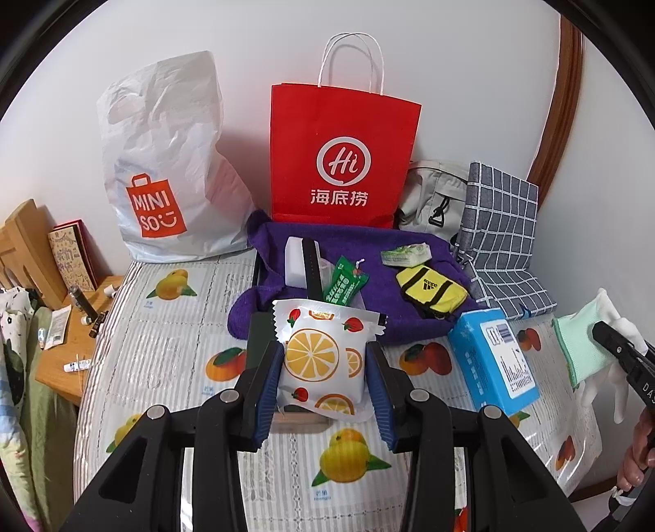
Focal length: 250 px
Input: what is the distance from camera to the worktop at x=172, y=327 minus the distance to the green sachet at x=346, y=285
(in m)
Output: -0.072
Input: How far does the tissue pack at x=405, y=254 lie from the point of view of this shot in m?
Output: 0.373
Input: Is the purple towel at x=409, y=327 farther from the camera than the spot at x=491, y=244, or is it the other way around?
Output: spot at x=491, y=244
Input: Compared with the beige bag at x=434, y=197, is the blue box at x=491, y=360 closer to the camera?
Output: Yes.
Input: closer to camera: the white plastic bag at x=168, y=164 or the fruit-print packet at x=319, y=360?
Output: fruit-print packet
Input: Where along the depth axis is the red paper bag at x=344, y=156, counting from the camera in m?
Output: 0.350
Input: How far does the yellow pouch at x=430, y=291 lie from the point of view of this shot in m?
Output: 0.346
